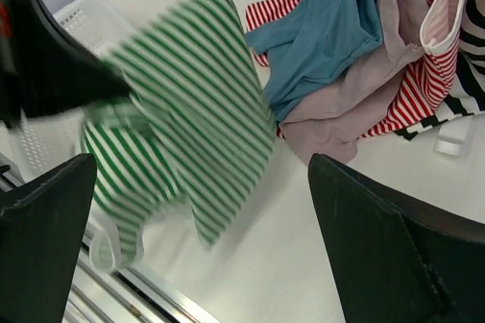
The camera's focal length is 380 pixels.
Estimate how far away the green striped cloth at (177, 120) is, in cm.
34.4
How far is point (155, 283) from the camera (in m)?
0.507
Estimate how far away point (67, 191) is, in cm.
11.9
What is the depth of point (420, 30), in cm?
37.3
